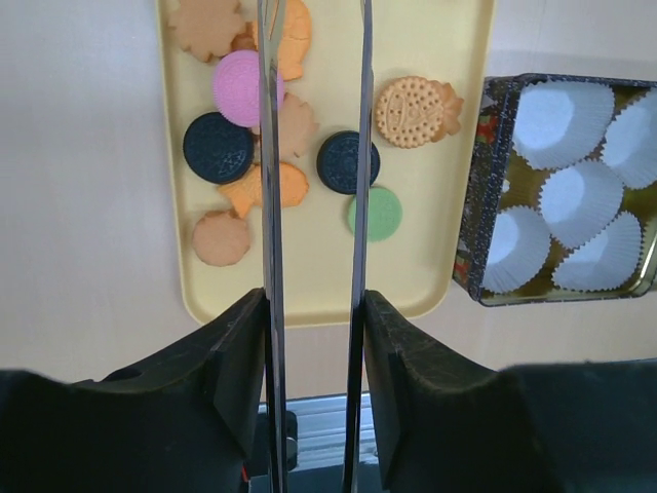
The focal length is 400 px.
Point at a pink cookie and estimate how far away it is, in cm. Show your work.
Location: (236, 82)
Opposite edges: (236, 51), (236, 124)
Size in the image = 124 - 51 = 73 px
Actual size ≈ 4.4 cm
Depth = focal length · actual size / size in the image = 400 · 4.4 / 73 = 24.1 cm
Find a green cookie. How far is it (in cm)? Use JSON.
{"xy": [384, 216], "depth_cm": 31.6}
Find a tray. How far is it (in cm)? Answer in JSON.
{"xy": [436, 38], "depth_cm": 28.1}
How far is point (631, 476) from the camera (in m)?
0.029
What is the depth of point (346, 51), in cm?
27.3
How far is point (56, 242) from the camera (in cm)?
28.1
